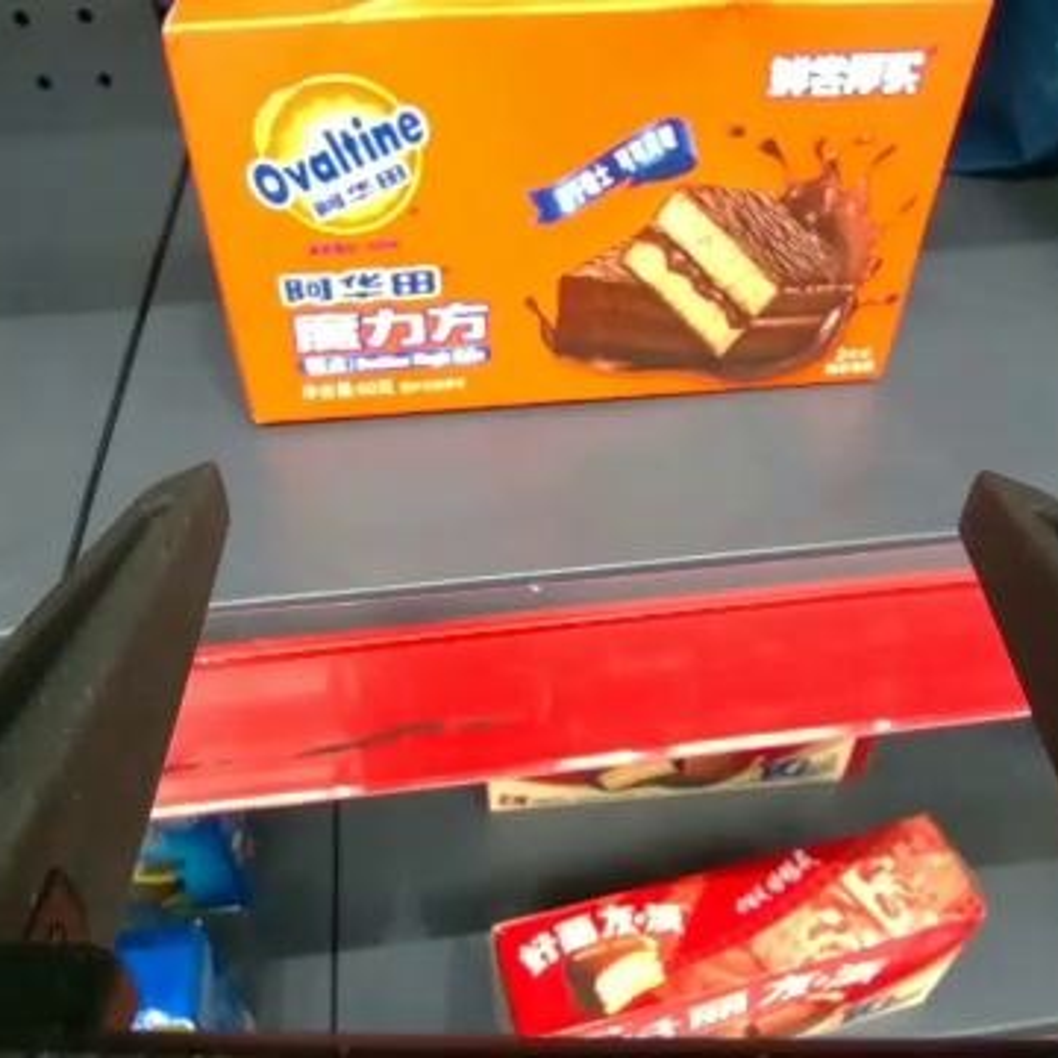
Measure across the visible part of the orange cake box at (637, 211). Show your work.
True size ≈ 18.0 cm
Edges: (204, 211), (927, 211)
Size in the image = 927 - 204 = 723 px
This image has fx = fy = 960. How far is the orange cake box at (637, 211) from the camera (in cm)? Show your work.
Depth = focal length · true size / size in the image = 960 · 18.0 / 723 = 23.9 cm
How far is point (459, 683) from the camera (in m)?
0.224
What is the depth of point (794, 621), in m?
0.227
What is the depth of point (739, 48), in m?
0.214
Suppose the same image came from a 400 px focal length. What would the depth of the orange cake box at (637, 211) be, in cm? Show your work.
Depth = focal length · true size / size in the image = 400 · 18.0 / 723 = 10.0 cm
